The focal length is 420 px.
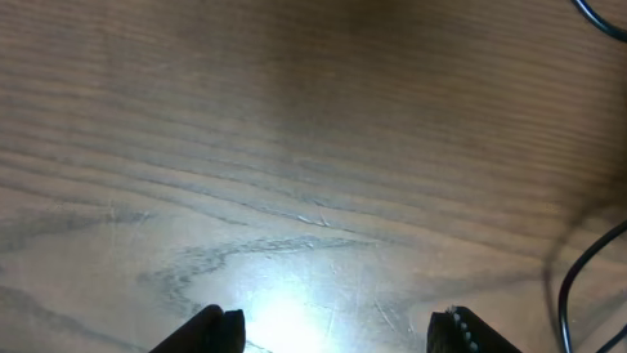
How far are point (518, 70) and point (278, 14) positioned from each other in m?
0.117

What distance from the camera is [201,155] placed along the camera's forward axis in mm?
197

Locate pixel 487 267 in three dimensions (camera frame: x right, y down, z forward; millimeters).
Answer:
(91, 47, 212)

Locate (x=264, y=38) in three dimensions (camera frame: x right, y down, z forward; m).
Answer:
(-0.022, -0.062, 0.190)

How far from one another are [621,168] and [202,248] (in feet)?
0.712

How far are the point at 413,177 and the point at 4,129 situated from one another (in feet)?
0.613

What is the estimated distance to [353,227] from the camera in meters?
0.206

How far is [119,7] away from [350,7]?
101 millimetres

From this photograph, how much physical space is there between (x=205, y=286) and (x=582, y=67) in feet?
0.705

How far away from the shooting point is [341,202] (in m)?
0.203

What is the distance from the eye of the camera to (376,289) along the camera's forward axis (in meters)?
0.211

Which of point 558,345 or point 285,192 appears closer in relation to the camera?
point 285,192

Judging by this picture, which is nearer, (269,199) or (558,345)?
(269,199)

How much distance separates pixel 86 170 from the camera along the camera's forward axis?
195 mm

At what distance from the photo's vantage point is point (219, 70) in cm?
19.1

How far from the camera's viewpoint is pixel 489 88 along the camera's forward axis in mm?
198

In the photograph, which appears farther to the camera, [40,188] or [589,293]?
[589,293]

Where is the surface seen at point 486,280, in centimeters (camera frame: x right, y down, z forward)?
(9.1, 5.4, 21.3)

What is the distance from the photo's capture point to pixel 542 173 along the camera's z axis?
0.206m

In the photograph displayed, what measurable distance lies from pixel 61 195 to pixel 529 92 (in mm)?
227

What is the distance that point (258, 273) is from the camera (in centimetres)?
20.7
